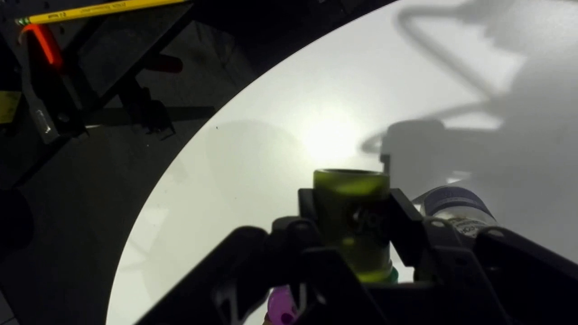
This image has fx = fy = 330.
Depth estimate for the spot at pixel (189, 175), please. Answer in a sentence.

The spot at pixel (189, 175) is at a depth of 13.4 inches.

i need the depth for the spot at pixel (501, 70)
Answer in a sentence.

The spot at pixel (501, 70) has a depth from the camera of 9.1 inches.

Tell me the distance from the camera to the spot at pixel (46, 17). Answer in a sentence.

The depth at the spot at pixel (46, 17) is 11.1 inches.

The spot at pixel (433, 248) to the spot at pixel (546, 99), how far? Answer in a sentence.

The real-world distance between the spot at pixel (433, 248) and the spot at pixel (546, 99) is approximately 7.6 inches.

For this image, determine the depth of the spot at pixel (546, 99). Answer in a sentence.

The distance between the lens and the spot at pixel (546, 99) is 8.9 inches.

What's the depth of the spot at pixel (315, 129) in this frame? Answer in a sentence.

From the viewpoint of this photo, the spot at pixel (315, 129) is 11.2 inches away.

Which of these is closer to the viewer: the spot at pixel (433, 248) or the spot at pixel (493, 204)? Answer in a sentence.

Of the spot at pixel (433, 248) and the spot at pixel (493, 204), the one in front from the camera's view is the spot at pixel (433, 248).

